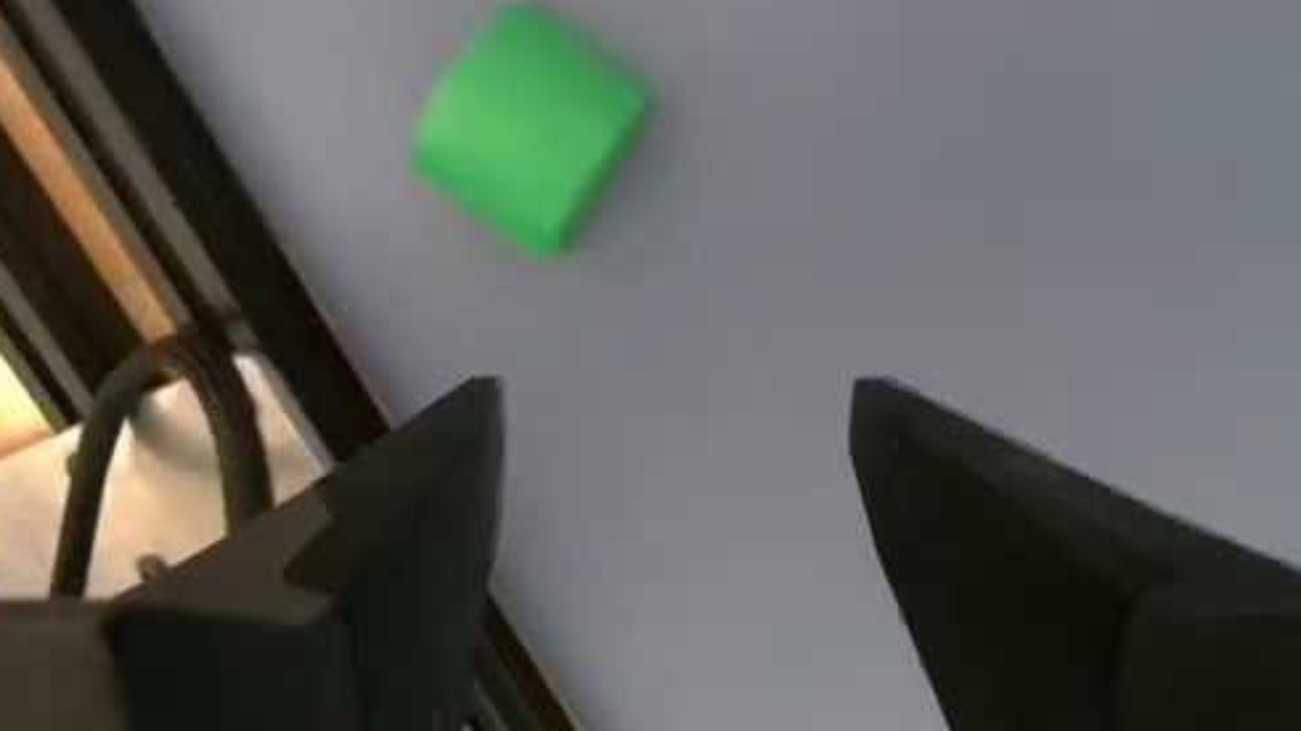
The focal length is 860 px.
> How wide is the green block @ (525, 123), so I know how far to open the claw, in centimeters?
3.6 centimeters
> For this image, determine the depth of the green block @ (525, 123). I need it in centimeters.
15.3 centimeters
